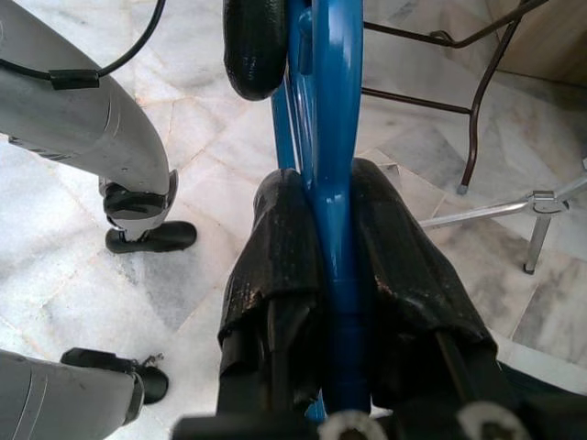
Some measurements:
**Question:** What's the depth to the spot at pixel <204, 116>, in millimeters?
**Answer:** 976 millimeters

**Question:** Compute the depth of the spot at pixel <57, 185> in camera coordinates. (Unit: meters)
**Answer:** 0.834 meters

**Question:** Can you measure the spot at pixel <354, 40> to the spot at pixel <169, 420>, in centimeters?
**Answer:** 79.0 centimeters

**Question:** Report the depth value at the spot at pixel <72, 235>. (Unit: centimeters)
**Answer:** 79.7 centimeters

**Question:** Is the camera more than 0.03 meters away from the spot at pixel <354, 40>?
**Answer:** yes

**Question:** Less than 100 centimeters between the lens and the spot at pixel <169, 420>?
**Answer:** yes

